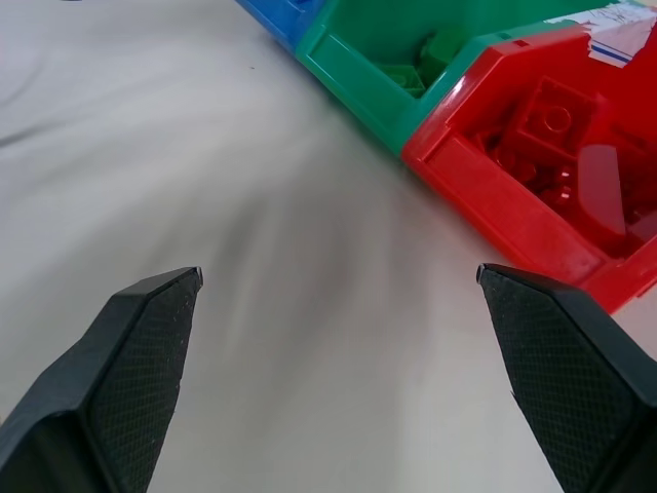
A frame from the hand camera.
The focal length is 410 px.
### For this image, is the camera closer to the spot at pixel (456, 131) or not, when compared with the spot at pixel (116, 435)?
no

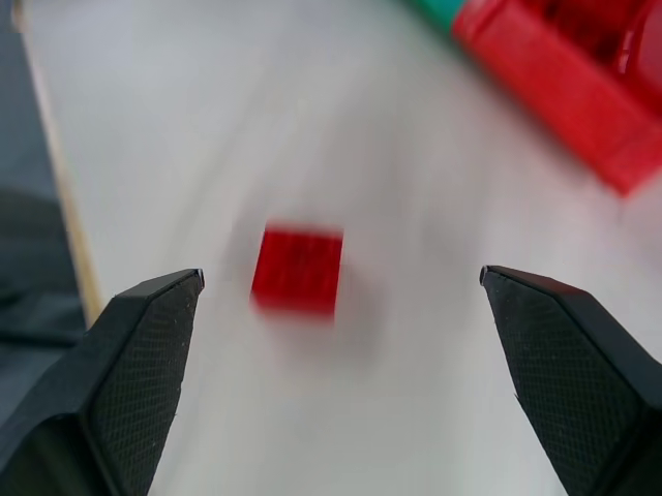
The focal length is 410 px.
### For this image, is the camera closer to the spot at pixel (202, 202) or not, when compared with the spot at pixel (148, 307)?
no

